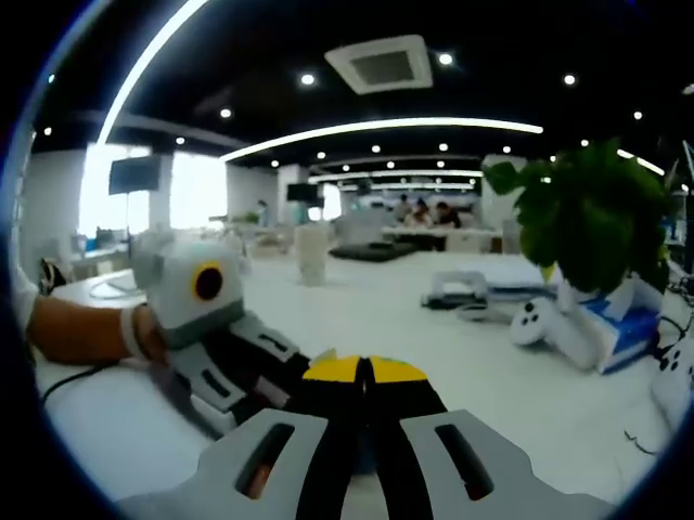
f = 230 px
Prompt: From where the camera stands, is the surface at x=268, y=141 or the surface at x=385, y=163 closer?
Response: The surface at x=268, y=141

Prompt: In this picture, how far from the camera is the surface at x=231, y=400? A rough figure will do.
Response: About 0.1 m

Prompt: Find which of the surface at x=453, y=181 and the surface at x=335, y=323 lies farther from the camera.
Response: The surface at x=453, y=181

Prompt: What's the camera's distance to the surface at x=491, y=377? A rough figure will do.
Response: About 0.2 m

